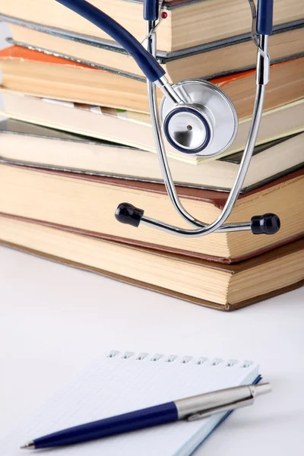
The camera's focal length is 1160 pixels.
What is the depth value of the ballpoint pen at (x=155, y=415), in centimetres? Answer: Around 56.8 centimetres.
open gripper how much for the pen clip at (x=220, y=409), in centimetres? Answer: Around 0.3 centimetres.
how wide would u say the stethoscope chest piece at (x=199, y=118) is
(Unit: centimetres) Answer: Around 4.6 centimetres.
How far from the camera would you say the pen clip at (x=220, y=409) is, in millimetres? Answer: Around 578 millimetres.
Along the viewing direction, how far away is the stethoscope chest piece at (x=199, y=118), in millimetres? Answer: Around 632 millimetres.
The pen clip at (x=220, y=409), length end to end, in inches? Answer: Around 1.4 inches.
